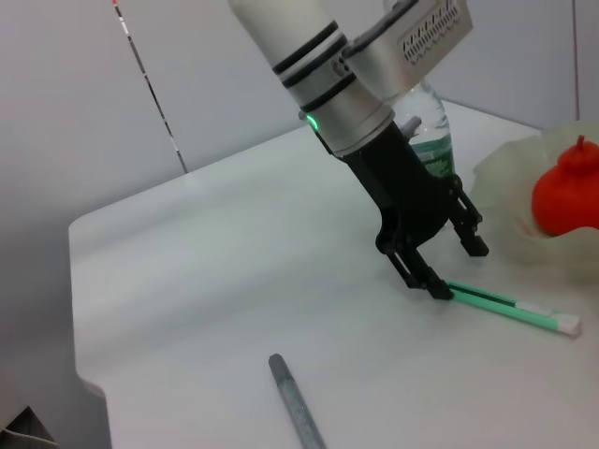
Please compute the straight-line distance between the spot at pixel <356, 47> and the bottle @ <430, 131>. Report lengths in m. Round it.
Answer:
Approximately 0.20 metres
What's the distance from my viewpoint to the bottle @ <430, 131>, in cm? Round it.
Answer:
Approximately 53 centimetres
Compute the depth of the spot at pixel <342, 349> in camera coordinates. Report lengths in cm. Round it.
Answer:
Approximately 47 centimetres
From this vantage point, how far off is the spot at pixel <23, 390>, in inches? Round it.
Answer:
Approximately 38 inches
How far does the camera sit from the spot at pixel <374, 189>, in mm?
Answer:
Approximately 440 millimetres
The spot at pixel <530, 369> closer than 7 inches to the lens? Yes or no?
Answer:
No
